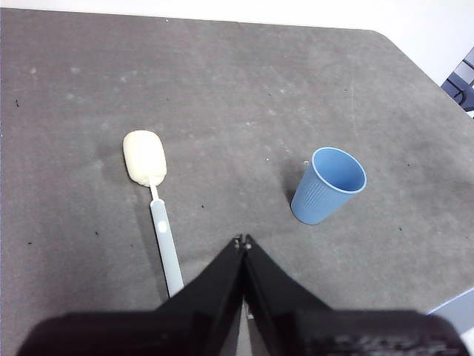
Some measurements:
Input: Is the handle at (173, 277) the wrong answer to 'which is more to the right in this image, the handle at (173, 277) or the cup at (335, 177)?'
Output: yes
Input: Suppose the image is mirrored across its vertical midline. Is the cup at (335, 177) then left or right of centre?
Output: left
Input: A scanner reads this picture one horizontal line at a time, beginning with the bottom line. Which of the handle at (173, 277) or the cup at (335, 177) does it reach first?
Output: the handle
